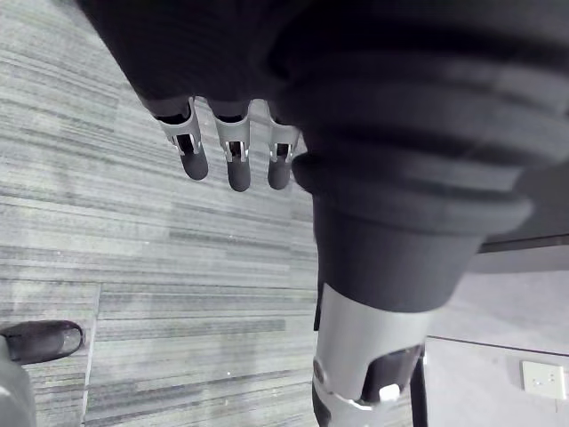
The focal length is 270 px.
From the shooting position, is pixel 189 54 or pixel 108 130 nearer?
pixel 189 54

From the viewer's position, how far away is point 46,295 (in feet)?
1.663

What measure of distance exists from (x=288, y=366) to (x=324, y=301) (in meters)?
0.758

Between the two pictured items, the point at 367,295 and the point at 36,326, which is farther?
the point at 36,326

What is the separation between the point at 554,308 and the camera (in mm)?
784

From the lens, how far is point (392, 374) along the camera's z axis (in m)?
0.065

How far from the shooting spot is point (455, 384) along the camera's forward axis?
3.283ft

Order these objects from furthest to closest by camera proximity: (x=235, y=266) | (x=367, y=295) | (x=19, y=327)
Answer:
1. (x=235, y=266)
2. (x=19, y=327)
3. (x=367, y=295)

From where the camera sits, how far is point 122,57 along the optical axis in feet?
0.241

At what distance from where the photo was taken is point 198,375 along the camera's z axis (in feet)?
2.026

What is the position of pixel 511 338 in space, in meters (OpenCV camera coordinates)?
(0.708, 0.375, 0.868)

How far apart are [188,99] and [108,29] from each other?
0.047m

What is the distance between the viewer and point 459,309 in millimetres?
1023

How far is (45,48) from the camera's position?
54.6cm

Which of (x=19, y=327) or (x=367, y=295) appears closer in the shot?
(x=367, y=295)

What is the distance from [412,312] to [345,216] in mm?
25

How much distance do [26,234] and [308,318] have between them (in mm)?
668

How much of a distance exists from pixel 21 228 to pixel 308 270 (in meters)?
0.645

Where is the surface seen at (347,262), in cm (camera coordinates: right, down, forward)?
(1.2, 0.9, 6.1)

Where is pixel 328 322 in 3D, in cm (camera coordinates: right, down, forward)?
(1.0, 2.7, 7.3)

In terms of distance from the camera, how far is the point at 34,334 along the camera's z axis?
1.530 feet

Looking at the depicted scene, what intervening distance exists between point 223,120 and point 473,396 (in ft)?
4.061

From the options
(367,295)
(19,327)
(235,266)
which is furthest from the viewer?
(235,266)
